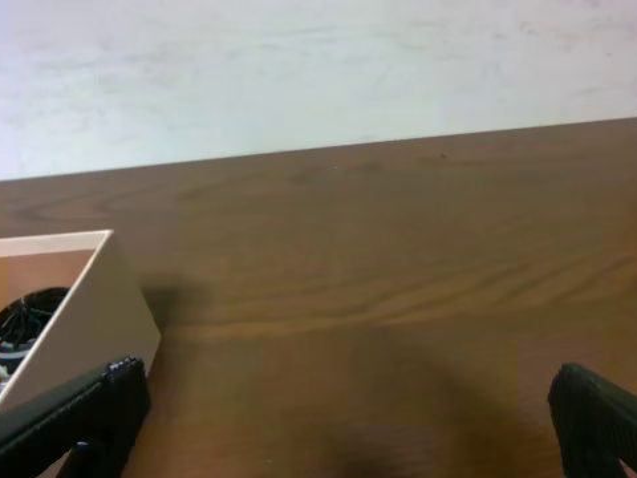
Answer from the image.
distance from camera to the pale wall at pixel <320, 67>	54.8 cm
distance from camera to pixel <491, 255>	38.4 cm
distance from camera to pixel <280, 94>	56.5 cm
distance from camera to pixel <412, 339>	31.4 cm
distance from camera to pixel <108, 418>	8.2 cm
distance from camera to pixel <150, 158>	60.3 cm
